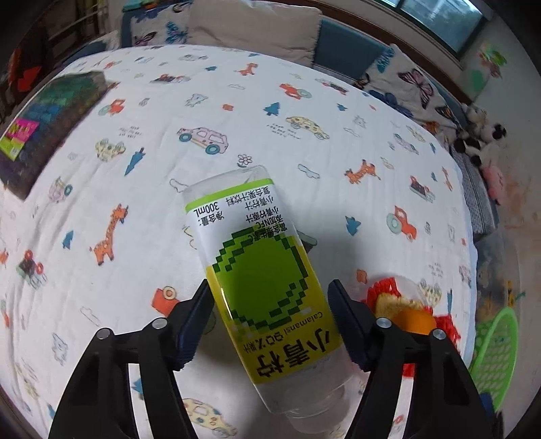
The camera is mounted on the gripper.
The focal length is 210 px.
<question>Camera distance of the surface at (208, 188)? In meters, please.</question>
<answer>0.108 m</answer>
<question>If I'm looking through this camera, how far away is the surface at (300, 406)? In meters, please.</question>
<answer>0.081 m</answer>
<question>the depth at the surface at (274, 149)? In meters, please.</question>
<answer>0.186 m</answer>
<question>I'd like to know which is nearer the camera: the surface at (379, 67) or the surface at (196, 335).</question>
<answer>the surface at (196, 335)</answer>
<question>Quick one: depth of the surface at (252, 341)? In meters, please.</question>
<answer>0.087 m</answer>
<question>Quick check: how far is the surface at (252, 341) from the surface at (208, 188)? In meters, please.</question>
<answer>0.082 m</answer>
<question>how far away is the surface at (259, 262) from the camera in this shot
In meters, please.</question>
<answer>0.098 m</answer>
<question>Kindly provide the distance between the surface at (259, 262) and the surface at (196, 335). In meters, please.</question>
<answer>0.045 m</answer>
